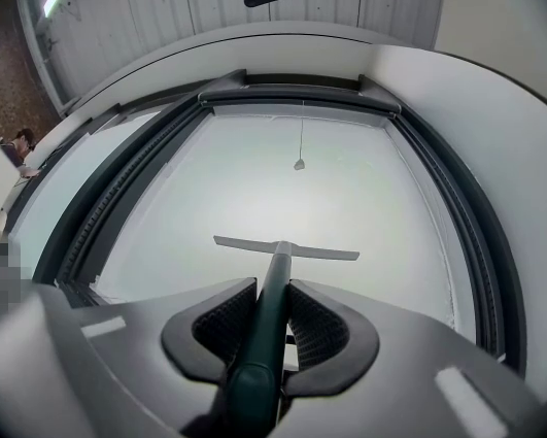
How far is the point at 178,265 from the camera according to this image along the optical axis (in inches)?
9.88

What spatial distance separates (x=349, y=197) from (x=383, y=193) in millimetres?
96

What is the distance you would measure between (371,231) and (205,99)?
2.372 ft

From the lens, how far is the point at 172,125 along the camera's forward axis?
39.8cm

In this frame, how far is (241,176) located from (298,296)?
32.2 cm

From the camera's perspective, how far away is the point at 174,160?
415mm

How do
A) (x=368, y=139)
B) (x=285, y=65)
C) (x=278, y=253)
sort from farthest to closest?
(x=285, y=65)
(x=368, y=139)
(x=278, y=253)

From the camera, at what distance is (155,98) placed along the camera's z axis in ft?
3.409

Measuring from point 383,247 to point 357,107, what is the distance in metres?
0.490

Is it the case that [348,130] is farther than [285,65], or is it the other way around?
[285,65]

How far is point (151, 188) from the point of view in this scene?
1.171 ft

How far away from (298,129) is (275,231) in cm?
39.4

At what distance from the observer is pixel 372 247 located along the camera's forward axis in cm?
25.5

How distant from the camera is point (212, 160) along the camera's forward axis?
405 mm

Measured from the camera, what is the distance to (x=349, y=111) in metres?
0.465

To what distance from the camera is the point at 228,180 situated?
0.357 meters

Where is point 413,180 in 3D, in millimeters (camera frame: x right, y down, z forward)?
(396, -102, 342)

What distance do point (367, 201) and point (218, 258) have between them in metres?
0.322

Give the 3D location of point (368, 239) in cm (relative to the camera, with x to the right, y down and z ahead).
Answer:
(17.6, 4.0, 26.4)

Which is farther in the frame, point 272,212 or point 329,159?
point 329,159

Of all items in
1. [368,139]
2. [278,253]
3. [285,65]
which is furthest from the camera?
[285,65]

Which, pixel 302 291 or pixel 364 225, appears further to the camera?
pixel 364 225

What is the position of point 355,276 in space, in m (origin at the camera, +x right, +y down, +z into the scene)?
(0.134, 0.096, 0.231)
